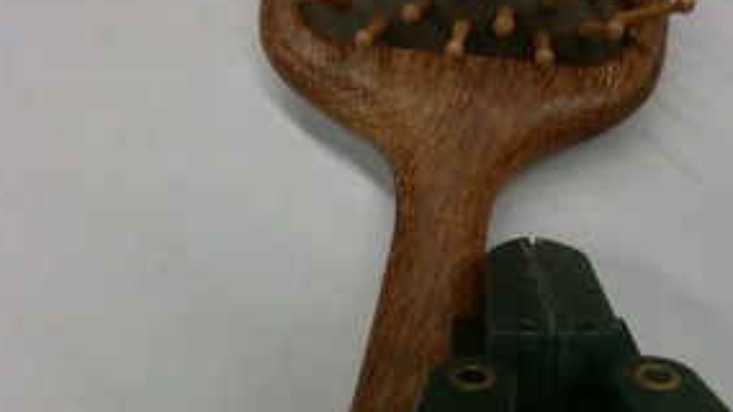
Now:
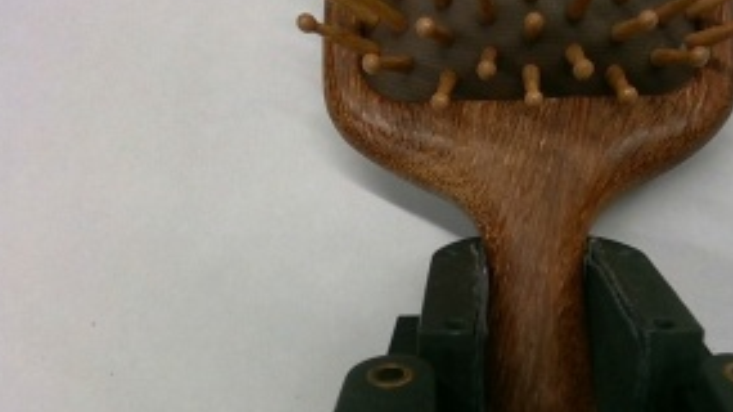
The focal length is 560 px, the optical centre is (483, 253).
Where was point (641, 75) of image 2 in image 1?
[568, 46]
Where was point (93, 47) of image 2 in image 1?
out of view
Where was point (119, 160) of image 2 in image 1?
out of view
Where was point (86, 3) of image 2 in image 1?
out of view
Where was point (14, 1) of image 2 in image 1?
out of view
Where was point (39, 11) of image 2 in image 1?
out of view
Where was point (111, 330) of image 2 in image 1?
out of view
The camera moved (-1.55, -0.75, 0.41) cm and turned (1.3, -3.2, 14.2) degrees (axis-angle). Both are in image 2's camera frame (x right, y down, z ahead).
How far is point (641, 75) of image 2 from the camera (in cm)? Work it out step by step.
Match in image 1: (568, 46)
Lens distortion: small
Without the rotation = (568, 46) rotated by (-1.3, 3.2, -14.2) degrees = (547, 40)
Shift in x = 547 - 641 = -94 px
Pixels from centre = 547 - 483 = 64 px
Depth = (focal length * move right - pixels from centre * move ahead) / shift = (560 * (-1.55) - 64 * 0.41) / (-94) = (-868 - 26.24) / (-94) = -894.24 / (-94) = 9.5 cm
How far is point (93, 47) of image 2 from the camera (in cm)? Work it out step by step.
Match in image 1: out of view, so can't triangulate
Depth ~ 13.7 cm
